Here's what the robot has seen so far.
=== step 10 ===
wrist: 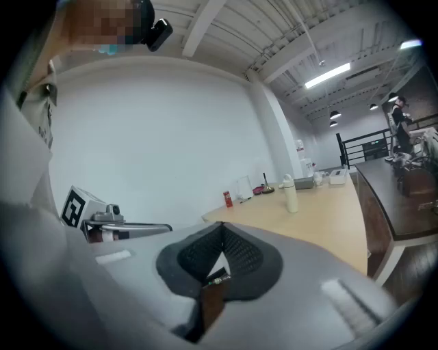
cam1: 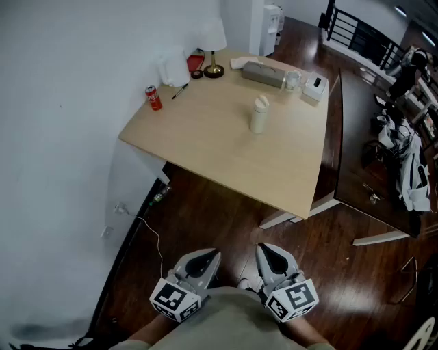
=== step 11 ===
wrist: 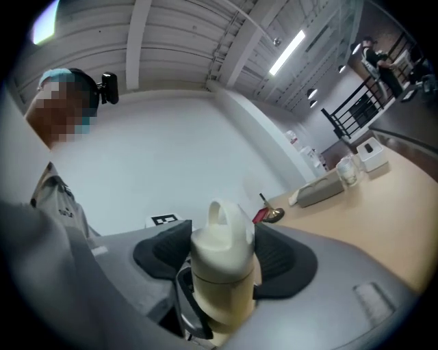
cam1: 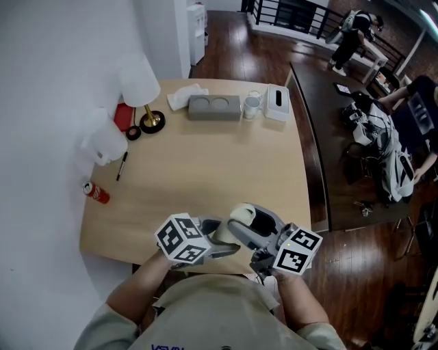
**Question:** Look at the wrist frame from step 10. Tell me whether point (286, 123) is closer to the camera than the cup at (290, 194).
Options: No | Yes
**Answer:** No

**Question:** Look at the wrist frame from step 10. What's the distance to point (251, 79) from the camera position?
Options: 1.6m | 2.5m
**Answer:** 1.6m

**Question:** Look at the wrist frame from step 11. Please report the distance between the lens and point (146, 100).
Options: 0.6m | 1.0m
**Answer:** 1.0m

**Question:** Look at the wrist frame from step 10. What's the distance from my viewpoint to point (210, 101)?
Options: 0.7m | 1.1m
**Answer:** 1.1m

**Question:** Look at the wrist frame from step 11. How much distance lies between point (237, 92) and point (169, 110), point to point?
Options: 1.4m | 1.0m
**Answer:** 1.4m

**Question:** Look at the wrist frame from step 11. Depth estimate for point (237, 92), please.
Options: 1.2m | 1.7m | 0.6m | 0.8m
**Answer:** 1.7m

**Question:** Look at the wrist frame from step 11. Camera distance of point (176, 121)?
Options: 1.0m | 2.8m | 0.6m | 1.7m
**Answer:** 1.0m

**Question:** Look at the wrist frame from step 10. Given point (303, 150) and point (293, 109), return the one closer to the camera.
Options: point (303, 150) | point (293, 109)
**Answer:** point (303, 150)

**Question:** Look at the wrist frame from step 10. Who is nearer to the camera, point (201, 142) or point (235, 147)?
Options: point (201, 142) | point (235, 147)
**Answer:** point (201, 142)

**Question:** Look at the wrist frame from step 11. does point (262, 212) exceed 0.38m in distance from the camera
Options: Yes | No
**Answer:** Yes

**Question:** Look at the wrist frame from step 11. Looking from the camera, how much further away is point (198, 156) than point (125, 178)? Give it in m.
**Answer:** 0.3m

